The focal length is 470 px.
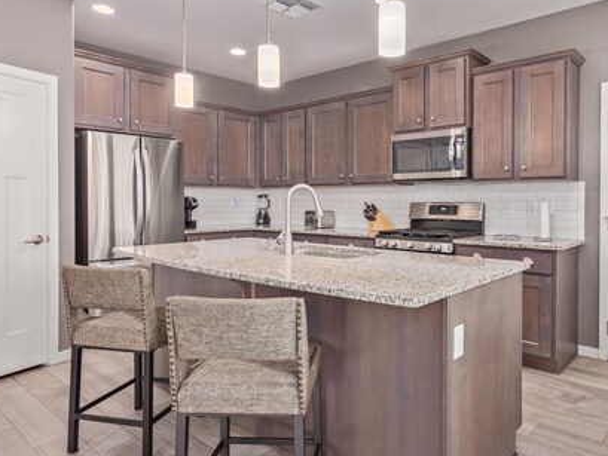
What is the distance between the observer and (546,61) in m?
3.29

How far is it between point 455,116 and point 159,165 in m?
2.72

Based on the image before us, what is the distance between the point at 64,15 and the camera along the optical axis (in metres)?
3.64

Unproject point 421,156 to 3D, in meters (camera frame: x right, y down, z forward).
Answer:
(1.07, -0.65, 4.10)

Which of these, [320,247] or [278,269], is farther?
[320,247]

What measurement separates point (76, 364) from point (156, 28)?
3.07m

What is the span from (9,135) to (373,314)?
295cm

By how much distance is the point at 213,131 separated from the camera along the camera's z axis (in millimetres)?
5397

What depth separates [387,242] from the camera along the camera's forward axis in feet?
13.4

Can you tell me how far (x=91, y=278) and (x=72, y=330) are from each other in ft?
1.01

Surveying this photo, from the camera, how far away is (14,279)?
3.52 m

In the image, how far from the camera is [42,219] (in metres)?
3.63

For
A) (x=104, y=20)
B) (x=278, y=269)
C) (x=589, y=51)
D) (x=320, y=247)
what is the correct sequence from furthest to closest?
(x=104, y=20) > (x=589, y=51) > (x=320, y=247) > (x=278, y=269)

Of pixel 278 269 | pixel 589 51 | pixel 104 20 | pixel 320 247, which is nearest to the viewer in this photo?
pixel 278 269

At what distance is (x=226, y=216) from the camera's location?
5934 millimetres

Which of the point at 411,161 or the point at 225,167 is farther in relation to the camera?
the point at 225,167

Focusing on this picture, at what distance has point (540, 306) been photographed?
10.5 feet

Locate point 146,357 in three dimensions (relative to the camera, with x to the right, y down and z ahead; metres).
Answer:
(-0.70, 0.58, 2.27)

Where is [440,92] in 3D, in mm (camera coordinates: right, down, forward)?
(1188, -1171, 3883)

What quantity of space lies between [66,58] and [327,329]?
9.96 feet

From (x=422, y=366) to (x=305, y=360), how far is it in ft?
1.47

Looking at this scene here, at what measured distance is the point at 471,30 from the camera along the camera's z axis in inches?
156

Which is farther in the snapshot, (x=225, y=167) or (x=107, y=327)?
(x=225, y=167)
